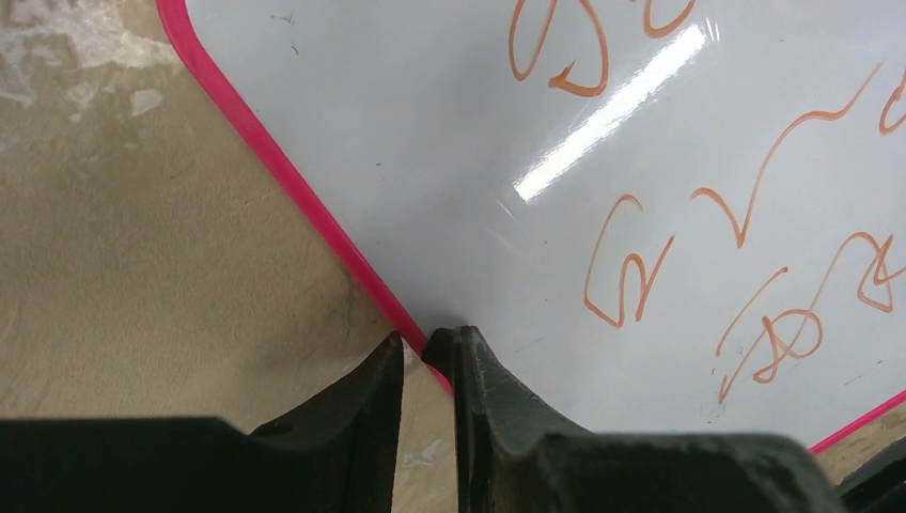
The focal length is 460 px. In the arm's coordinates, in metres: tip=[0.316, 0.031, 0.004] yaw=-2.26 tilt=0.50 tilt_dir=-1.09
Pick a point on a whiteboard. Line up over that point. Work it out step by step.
Whiteboard: at (593, 175)
Going straight down, the gripper lands at: (435, 335)
Offset right in the picture ~ 0.050 m
Offset up in the picture ~ 0.051 m
Picture right, in the arm's axes = (cos(yaw), sin(yaw)) = (cos(-2.26), sin(-2.26)) = (-0.636, -0.772)
Picture up, in the arm's axes = (-sin(yaw), cos(yaw)) = (0.772, -0.636)
Move = offset right * picture right + offset up * picture up = 0.050 * (-0.636, -0.772) + 0.051 * (0.772, -0.636) = (0.008, -0.071) m
Goal = tip + move = (0.316, 0.031) + (0.008, -0.071) = (0.324, -0.040) m
Length of the move = sqrt(0.008**2 + (-0.071)**2) = 0.071 m
Lined up already (within 0.02 m)? 0.071 >= 0.02, so no
